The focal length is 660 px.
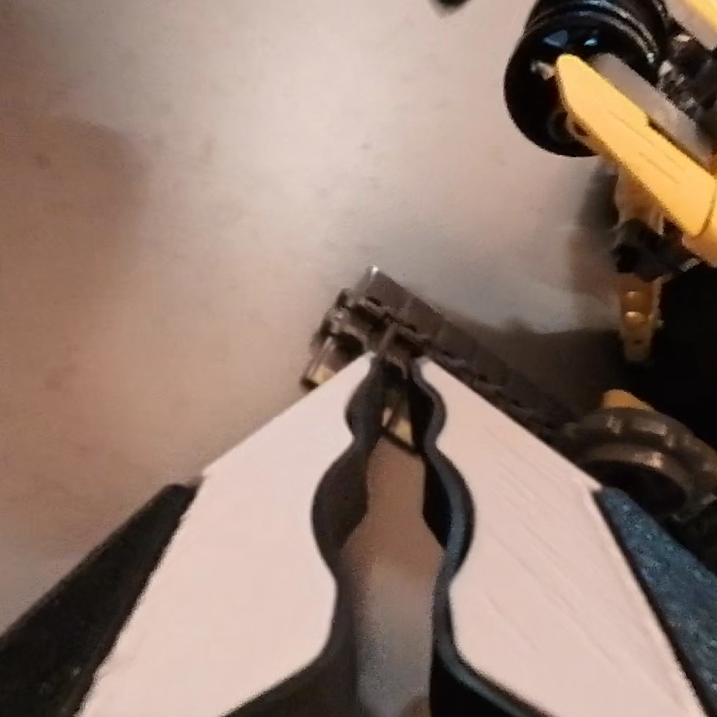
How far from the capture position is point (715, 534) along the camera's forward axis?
0.496ft

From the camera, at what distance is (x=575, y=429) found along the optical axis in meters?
0.151

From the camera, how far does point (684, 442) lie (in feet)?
0.466

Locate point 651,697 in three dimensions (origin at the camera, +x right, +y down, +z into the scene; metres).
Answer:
(0.030, 0.035, 0.062)

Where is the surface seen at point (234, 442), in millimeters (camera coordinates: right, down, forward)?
(-27, 19, 148)

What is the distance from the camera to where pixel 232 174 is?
17.0 cm

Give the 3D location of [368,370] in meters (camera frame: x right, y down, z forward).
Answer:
(0.003, 0.003, 0.126)

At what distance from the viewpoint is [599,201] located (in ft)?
0.733

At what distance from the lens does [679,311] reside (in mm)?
174

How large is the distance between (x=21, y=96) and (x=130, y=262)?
0.042 metres

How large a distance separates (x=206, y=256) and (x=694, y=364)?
4.98 inches

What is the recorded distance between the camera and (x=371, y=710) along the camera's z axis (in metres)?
0.139

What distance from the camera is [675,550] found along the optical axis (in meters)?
0.080

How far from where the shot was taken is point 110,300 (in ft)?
0.484
